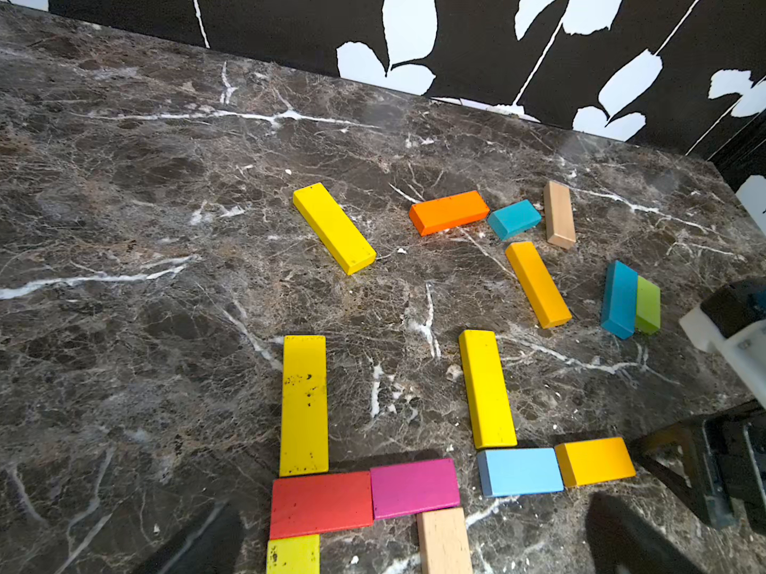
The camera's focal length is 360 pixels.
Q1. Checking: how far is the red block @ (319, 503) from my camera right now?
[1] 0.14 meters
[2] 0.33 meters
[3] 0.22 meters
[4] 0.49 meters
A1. 3

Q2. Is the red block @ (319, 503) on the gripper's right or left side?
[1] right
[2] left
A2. 2

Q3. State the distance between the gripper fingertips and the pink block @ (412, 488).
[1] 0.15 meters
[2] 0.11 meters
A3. 1

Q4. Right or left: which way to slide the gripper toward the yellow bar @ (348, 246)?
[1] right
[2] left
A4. 2

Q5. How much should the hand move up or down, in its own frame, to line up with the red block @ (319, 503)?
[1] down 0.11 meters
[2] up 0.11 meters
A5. 1

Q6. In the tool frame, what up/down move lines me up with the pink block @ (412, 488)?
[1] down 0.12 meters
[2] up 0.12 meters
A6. 1

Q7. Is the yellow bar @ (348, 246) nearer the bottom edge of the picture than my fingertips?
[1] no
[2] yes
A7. 1

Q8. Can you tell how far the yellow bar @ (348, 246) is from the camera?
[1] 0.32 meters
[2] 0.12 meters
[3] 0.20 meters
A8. 1

